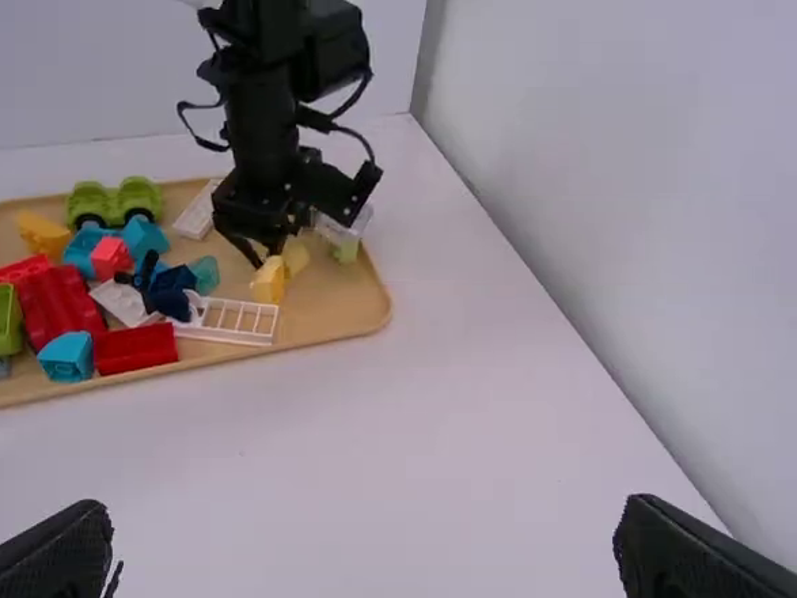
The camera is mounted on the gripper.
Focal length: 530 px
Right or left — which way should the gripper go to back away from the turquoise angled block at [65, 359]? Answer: Right
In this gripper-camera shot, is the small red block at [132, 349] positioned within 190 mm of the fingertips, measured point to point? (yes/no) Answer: No
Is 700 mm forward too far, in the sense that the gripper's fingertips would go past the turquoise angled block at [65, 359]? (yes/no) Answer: Yes
